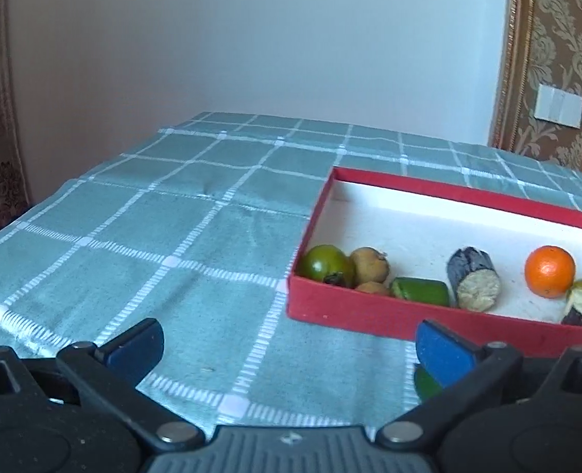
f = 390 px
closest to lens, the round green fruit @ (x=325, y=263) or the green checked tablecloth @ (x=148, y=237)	The round green fruit.
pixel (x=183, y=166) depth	45.9cm.
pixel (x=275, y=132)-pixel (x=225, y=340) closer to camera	Pixel (x=225, y=340).
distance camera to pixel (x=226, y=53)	79.6cm.
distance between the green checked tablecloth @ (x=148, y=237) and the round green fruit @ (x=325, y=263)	16.2cm.
